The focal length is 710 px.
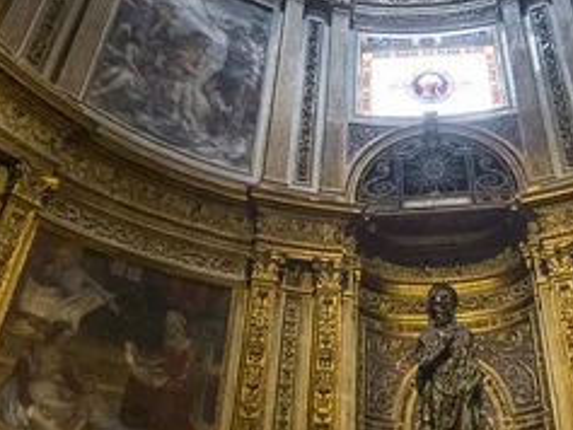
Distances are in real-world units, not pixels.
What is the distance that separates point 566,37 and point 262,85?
17.1 ft

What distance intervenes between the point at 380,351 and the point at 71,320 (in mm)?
4227

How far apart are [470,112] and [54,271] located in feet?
22.0

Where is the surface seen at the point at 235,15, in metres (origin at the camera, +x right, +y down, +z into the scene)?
(-0.84, -3.48, 12.27)

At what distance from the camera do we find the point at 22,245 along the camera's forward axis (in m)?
8.38

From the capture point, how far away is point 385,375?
10.2m

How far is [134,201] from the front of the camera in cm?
951

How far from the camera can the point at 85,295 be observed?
8.75 metres

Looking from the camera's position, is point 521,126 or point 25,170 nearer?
point 25,170

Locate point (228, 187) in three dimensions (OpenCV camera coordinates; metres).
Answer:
(-0.75, -0.42, 10.14)

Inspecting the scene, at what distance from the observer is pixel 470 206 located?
411 inches

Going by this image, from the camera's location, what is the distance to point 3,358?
26.1ft

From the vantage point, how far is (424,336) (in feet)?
27.0

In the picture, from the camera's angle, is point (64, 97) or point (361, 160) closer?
point (64, 97)

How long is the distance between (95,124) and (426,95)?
563 cm

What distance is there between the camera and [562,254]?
30.7ft

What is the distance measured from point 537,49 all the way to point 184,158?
6.14m

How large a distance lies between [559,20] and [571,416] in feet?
21.8

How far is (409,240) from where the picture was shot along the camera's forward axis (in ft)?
36.1

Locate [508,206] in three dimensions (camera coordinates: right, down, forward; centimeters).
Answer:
(329, -12, 1011)

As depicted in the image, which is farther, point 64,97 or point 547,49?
point 547,49
